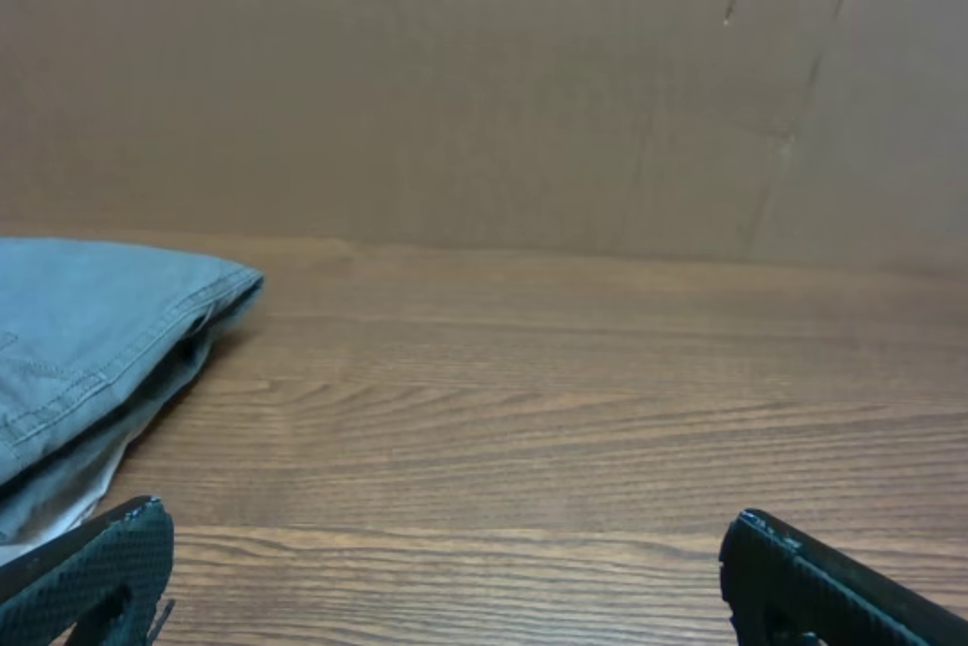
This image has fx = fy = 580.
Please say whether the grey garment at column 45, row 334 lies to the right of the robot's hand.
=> no
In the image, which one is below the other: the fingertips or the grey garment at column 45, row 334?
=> the fingertips
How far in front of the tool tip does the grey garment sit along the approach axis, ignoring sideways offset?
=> 19.6 centimeters
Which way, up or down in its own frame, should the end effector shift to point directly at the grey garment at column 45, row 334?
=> down
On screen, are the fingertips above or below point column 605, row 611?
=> above
